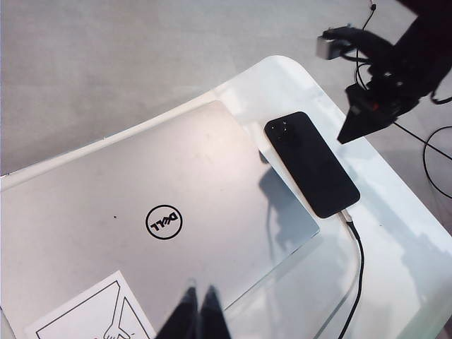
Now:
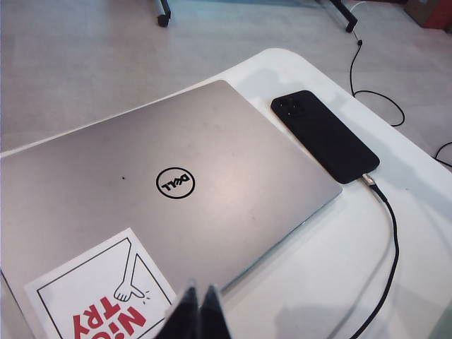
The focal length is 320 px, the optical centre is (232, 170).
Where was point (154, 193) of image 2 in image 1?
[143, 233]
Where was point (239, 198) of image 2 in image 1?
[222, 238]
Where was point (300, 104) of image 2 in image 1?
[293, 128]
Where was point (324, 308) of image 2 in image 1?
out of view
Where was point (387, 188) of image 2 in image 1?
[362, 223]
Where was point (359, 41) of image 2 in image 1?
[373, 5]
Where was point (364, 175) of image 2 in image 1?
[342, 211]
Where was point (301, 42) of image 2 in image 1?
[312, 1]
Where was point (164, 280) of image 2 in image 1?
[148, 322]
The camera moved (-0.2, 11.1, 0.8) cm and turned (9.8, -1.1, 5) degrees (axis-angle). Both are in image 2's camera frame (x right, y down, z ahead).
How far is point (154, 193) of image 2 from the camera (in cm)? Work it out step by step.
Match in image 1: (143, 233)
Lens distortion: small
With the camera's turn undone = (143, 233) rotated by (-9.8, 1.1, -5) degrees = (154, 300)
Disparity in y = 300 − 193 = 107 px
Pixels from centre = 300 − 170 = 130 px
Depth = (focal length × move down − pixels from centre × move ahead) / disparity = (320 × 11.1 − 130 × 0.8) / 107 = (3552 − 104) / 107 = 3448 / 107 = 32.2 cm
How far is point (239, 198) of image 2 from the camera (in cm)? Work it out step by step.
Match in image 1: (222, 238)
Lens distortion: small
With the camera's turn undone = (222, 238) rotated by (-9.8, 1.1, -5) degrees = (237, 298)
Disparity in y = 298 − 198 = 100 px
Pixels from centre = 298 − 170 = 128 px
Depth = (focal length × move down − pixels from centre × move ahead) / disparity = (320 × 11.1 − 128 × 0.8) / 100 = (3552 − 102.4) / 100 = 3449.6 / 100 = 34.5 cm
